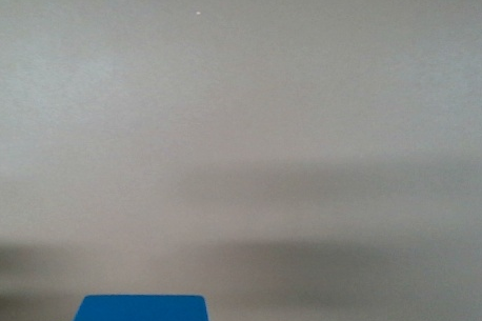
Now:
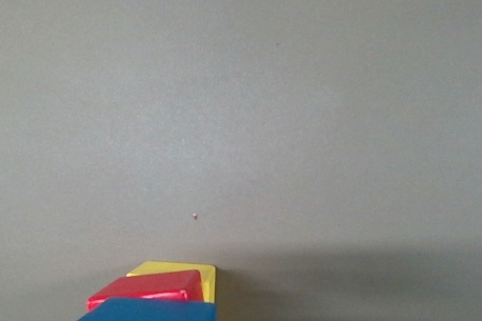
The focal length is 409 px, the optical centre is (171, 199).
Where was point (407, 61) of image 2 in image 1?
[54, 157]
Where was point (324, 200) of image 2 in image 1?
[8, 251]
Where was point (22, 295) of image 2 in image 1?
out of view
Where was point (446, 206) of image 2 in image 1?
[85, 257]
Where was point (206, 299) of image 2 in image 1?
out of view
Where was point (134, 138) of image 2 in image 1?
out of view
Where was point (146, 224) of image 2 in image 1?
out of view
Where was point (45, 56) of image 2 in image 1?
out of view
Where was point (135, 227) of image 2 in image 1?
out of view
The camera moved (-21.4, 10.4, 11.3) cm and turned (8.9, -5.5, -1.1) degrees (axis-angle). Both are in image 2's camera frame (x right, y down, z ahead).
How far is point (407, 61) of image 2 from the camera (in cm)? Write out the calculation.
Match in image 1: (54, 157)
Lens distortion: small
With the camera's turn undone = (54, 157) rotated by (-8.9, 5.5, 1.1) degrees = (96, 219)
Parallax in x = 96 - 407 = -311 px
Pixels from centre = 96 - 171 = -75 px
Depth = (focal length · move right - pixels from centre · move ahead) / parallax = (409 · (-21.4) - (-75) · 11.3) / (-311) = (-8752.6 - (-847.5)) / (-311) = -7905.1 / (-311) = 25.4 cm
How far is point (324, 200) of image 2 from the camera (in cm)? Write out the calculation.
Match in image 1: (8, 251)
Lens distortion: small
With the camera's turn undone = (8, 251) rotated by (-8.9, 5.5, 1.1) degrees = (46, 312)
Parallax in x = 46 - 324 = -278 px
Pixels from centre = 46 - 171 = -125 px
Depth = (focal length · move right - pixels from centre · move ahead) / parallax = (409 · (-21.4) - (-125) · 11.3) / (-278) = (-8752.6 - (-1412.5)) / (-278) = -7340.1 / (-278) = 26.4 cm
